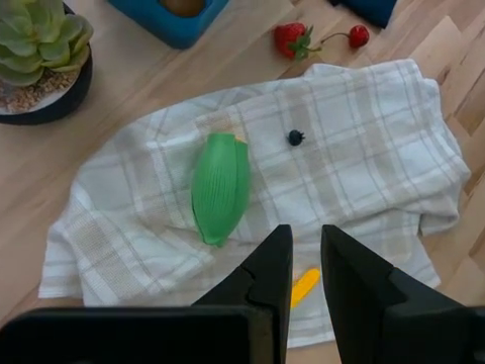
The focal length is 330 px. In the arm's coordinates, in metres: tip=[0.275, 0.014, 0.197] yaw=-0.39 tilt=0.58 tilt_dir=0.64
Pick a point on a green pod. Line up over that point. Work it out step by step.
Green pod: pixel (220, 191)
Going straight down, the gripper lands at: (231, 235)
Offset right in the picture ≈ -0.011 m
Offset up in the picture ≈ 0.034 m
Picture right, in the arm's axes = (cos(yaw), sin(yaw)) = (cos(-0.39), sin(-0.39)) = (0.925, -0.380)
Picture up, in the arm's axes = (-sin(yaw), cos(yaw)) = (0.380, 0.925)
Move = offset right × picture right + offset up × picture up = -0.011 × (0.925, -0.380) + 0.034 × (0.380, 0.925) = (0.003, 0.036) m
New position = tip + move = (0.275, 0.014) + (0.003, 0.036) = (0.278, 0.050) m
Length of the move = √(0.003² + 0.036²) = 0.036 m
Lined up before the move (within 0.02 m)? 0.036 ≥ 0.02, so no
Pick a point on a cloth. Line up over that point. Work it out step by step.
Cloth: pixel (371, 178)
Going straight down, the gripper lands at: (231, 235)
Offset right in the picture ≈ 0.153 m
Offset up in the picture ≈ 0.059 m
Picture right, in the arm's axes = (cos(yaw), sin(yaw)) = (cos(-0.39), sin(-0.39)) = (0.925, -0.380)
Picture up, in the arm's axes = (-sin(yaw), cos(yaw)) = (0.380, 0.925)
Move = offset right × picture right + offset up × picture up = 0.153 × (0.925, -0.380) + 0.059 × (0.380, 0.925) = (0.164, -0.004) m
New position = tip + move = (0.275, 0.014) + (0.164, -0.004) = (0.439, 0.010) m
Length of the move = √(0.164² + (-0.004)²) = 0.164 m
Lined up before the move (within 0.02 m)? 0.164 ≥ 0.02, so no
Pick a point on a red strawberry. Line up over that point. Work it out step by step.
Red strawberry: pixel (292, 34)
Going straight down, the gripper lands at: (231, 235)
Offset right in the picture ≈ 0.060 m
Offset up in the picture ≈ 0.198 m
Picture right, in the arm's axes = (cos(yaw), sin(yaw)) = (cos(-0.39), sin(-0.39)) = (0.925, -0.380)
Picture up, in the arm's axes = (-sin(yaw), cos(yaw)) = (0.380, 0.925)
Move = offset right × picture right + offset up × picture up = 0.060 × (0.925, -0.380) + 0.198 × (0.380, 0.925) = (0.131, 0.160) m
New position = tip + move = (0.275, 0.014) + (0.131, 0.160) = (0.406, 0.174) m
Length of the move = √(0.131² + 0.160²) = 0.207 m
Lined up before the move (within 0.02 m)? 0.207 ≥ 0.02, so no
